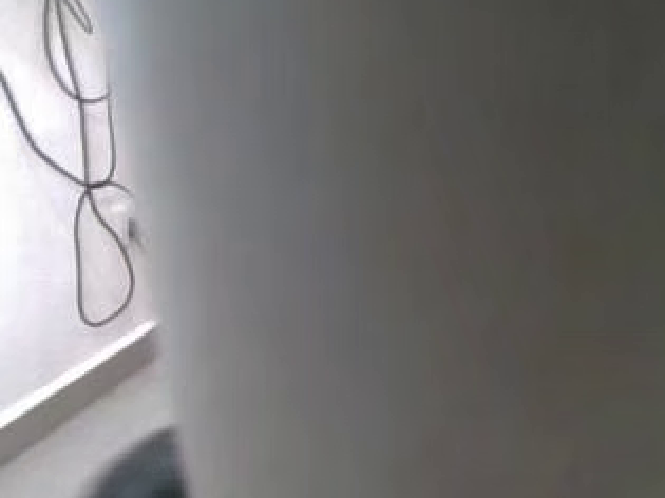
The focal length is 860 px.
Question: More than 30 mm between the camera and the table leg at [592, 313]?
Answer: Yes.

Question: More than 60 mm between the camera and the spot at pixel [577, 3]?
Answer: No.

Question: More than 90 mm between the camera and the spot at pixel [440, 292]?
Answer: No.

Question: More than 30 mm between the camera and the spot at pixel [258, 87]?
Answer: Yes.

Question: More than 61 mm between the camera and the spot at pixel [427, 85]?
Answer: No.

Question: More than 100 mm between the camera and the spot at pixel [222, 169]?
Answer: No.

